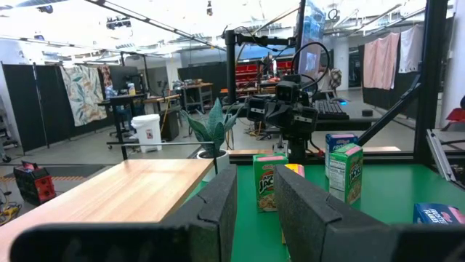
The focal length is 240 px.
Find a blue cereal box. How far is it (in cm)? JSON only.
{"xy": [336, 140], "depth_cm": 61.7}
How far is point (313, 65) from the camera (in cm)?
123.9
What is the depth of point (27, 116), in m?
4.538
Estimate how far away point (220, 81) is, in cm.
570.6
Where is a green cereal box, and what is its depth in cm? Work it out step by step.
Pixel: (265, 161)
Endpoints: (270, 154), (270, 210)
Apparent size = 210 - 154 = 56 px
Real size ≈ 12.5 cm
Depth = focal length · real size / apparent size = 240 · 12.5 / 56 = 53.6 cm
